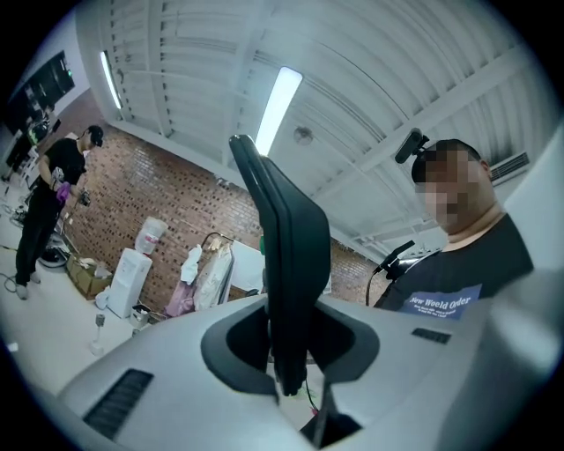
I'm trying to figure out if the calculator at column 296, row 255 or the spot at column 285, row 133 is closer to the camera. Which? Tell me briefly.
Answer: I'd say the calculator at column 296, row 255.
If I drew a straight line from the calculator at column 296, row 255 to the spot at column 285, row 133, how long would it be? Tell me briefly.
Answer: 192cm
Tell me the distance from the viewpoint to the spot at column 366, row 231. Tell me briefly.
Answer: Maybe 259cm.
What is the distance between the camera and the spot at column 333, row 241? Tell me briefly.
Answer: It's about 271cm away.
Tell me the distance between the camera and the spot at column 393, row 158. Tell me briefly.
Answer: Maybe 129cm.
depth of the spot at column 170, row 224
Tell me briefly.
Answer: The spot at column 170, row 224 sits about 158cm away.
